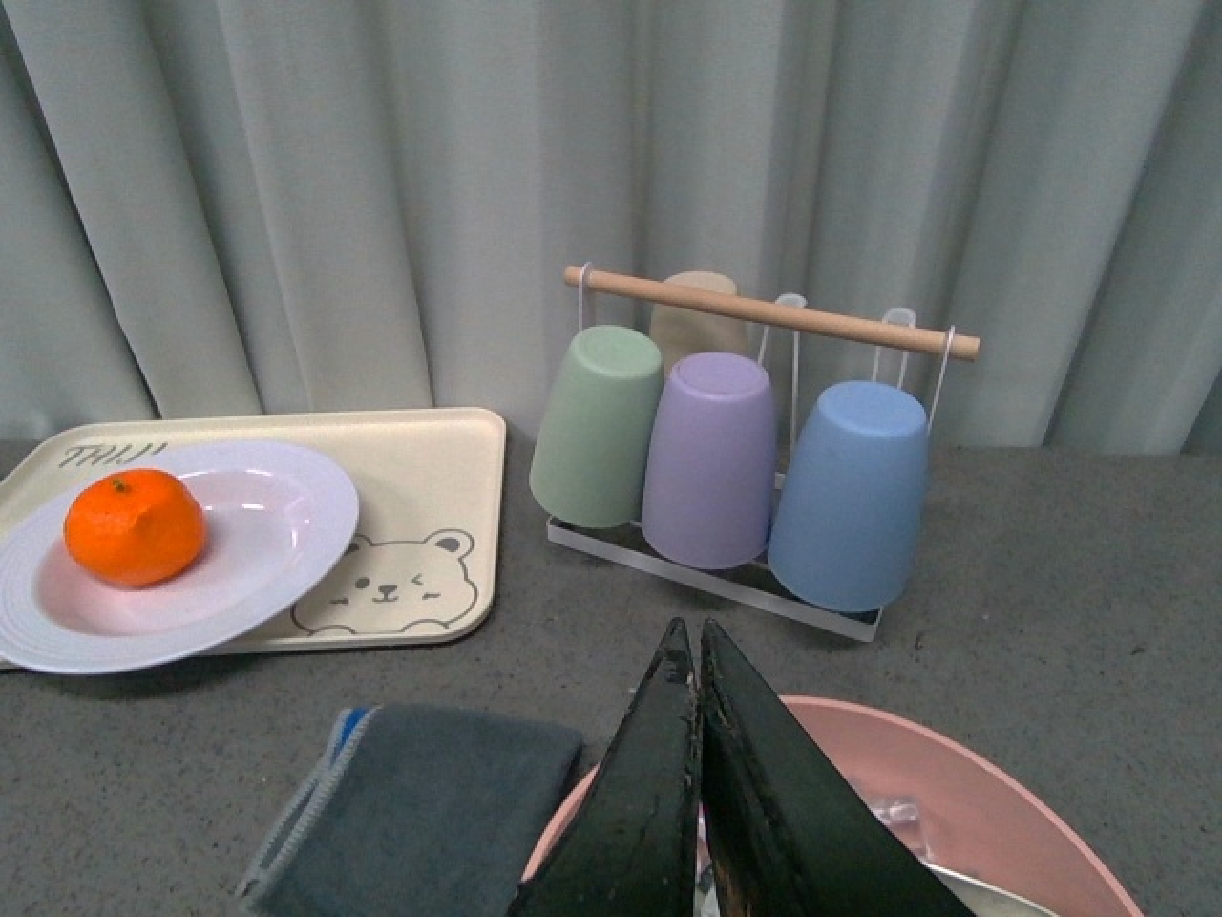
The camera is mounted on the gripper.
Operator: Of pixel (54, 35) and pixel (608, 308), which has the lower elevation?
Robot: Pixel (608, 308) is lower.
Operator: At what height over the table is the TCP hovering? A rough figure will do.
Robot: The tips are 269 mm up.
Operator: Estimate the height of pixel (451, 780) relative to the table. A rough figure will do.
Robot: Its height is 20 mm.
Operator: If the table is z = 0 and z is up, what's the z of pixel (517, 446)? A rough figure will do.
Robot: Its height is 0 mm.
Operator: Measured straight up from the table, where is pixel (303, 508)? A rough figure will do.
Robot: Its height is 23 mm.
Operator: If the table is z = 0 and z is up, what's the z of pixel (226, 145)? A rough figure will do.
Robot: Its height is 242 mm.
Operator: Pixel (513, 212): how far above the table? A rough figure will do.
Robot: It's 199 mm up.
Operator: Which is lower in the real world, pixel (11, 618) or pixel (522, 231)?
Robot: Pixel (11, 618) is lower.
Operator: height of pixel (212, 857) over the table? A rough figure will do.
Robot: Its height is 0 mm.
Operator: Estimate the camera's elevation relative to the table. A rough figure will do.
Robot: The camera is at 342 mm.
